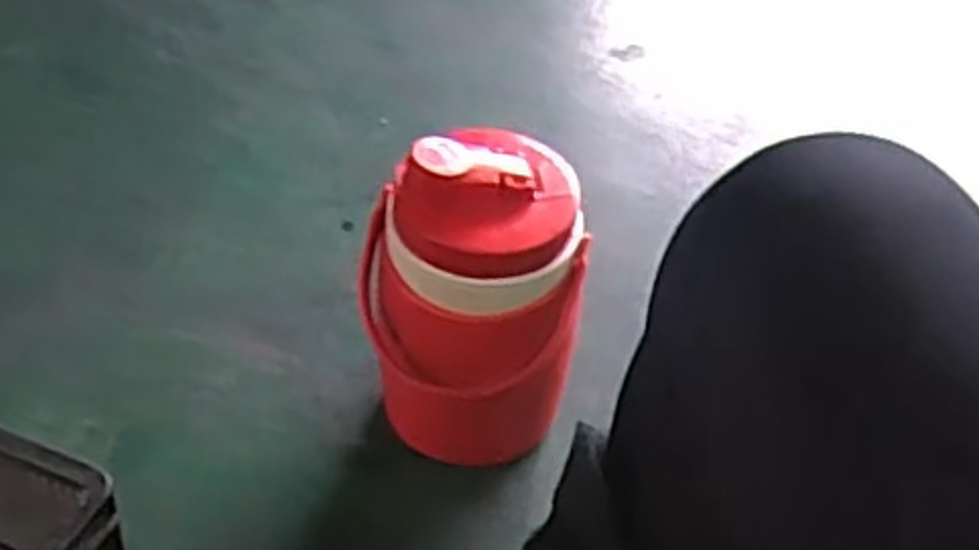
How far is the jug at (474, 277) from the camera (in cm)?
74.7
